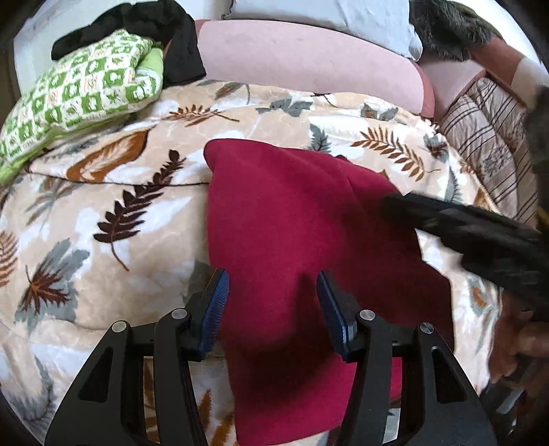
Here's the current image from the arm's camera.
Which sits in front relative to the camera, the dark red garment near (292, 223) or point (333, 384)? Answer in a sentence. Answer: That would be point (333, 384).
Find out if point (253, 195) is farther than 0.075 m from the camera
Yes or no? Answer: yes
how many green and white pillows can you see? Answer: just one
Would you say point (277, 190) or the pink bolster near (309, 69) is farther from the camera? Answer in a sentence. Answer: The pink bolster near (309, 69), it's more distant.
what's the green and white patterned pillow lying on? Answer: the leaf-print bedding
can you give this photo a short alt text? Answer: a black gripper reaches toward a dark red piece of fabric on a bed with leaf-print bedding.
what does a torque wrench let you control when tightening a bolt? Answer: how much turning force is applied
